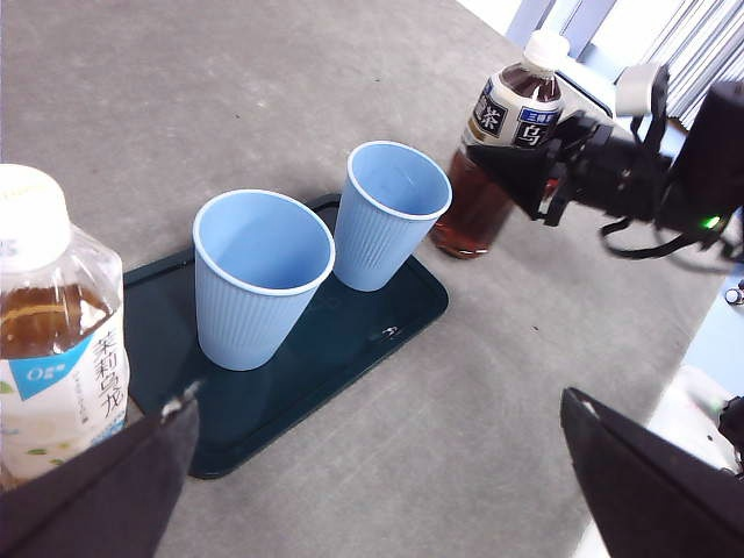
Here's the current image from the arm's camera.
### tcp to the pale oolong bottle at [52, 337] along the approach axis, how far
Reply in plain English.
Roughly 5.3 cm ahead of the tips.

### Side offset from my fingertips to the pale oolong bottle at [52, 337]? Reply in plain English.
Probably 11.0 cm to the left.

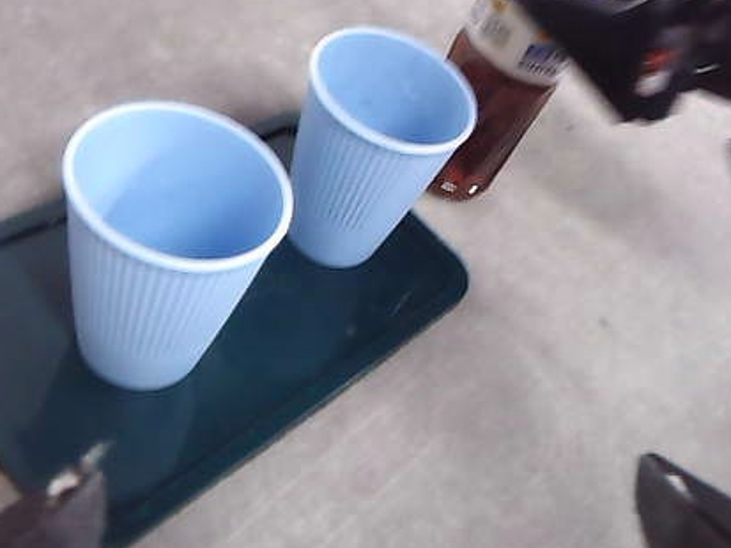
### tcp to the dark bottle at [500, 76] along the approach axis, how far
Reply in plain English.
Roughly 35.4 cm ahead of the tips.

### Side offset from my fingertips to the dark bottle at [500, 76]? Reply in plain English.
Probably 7.0 cm to the right.

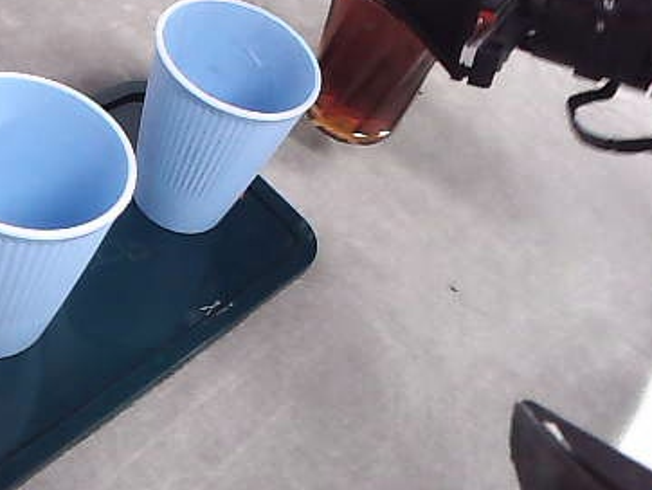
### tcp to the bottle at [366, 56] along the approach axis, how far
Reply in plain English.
Roughly 37.7 cm ahead of the tips.

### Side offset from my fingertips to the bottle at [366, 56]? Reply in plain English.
Probably 7.7 cm to the right.

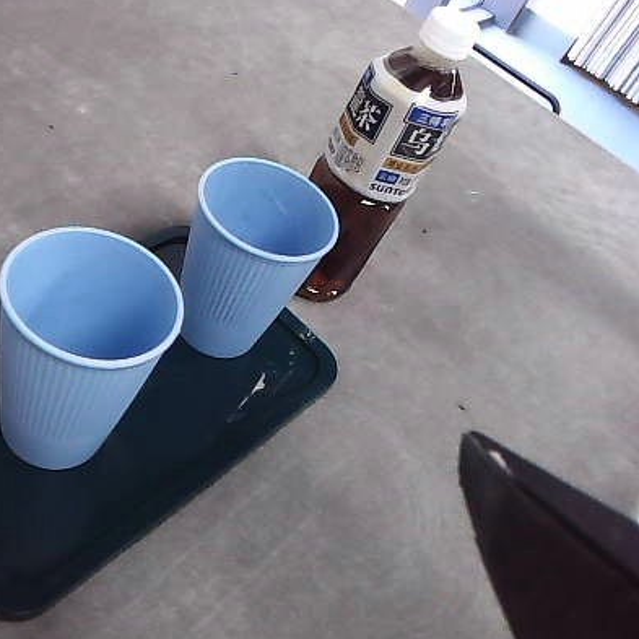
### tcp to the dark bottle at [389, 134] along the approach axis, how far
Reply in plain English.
Roughly 34.0 cm ahead of the tips.

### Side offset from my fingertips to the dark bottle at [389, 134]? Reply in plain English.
Probably 10.6 cm to the right.

